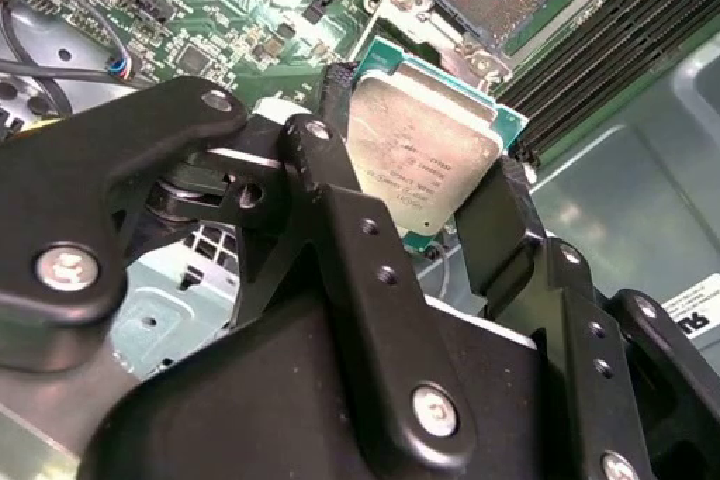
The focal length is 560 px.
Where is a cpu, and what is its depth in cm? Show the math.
Location: (422, 149)
Edges: (351, 95), (474, 187)
Size in the image = sqrt((474 - 351)^2 + (187 - 95)^2) = 154 px
Physical size: about 4.3 cm
Distance from the camera = focal length * physical size / size in the image = 560 * 4.3 / 154 = 15.6 cm
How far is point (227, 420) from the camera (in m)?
0.059
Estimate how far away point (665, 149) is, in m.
0.228
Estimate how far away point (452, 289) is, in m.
0.289
